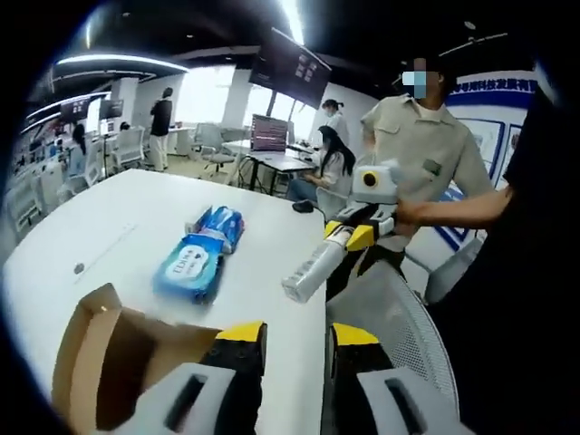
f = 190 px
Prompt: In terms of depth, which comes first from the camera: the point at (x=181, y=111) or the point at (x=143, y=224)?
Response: the point at (x=143, y=224)

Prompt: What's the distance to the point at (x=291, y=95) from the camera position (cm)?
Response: ~85.8 cm

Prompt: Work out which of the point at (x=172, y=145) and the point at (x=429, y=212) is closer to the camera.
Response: the point at (x=429, y=212)

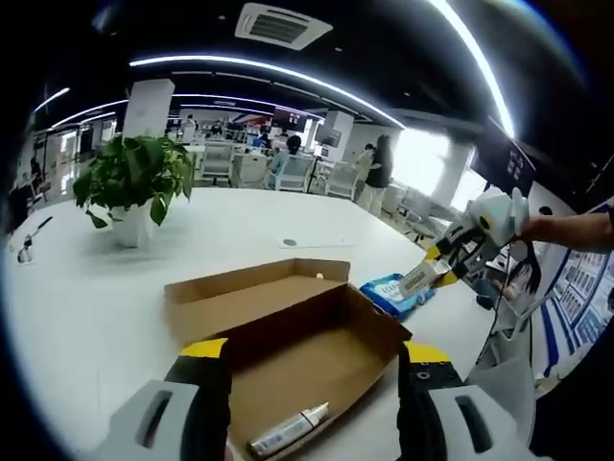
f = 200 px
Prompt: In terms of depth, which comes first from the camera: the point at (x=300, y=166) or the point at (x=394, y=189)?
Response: the point at (x=300, y=166)

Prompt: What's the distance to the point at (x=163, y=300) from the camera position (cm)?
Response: ~29.8 cm

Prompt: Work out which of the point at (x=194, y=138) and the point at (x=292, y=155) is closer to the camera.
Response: the point at (x=292, y=155)

